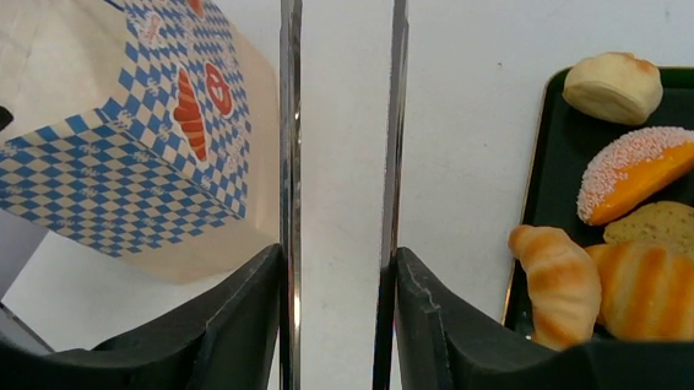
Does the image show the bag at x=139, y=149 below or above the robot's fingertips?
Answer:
above
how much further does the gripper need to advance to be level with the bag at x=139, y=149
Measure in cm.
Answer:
16.0 centimetres
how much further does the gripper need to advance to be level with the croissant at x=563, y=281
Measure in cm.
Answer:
9.7 centimetres
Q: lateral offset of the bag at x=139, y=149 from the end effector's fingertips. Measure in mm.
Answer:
148 millimetres left
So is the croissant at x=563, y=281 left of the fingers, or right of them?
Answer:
right
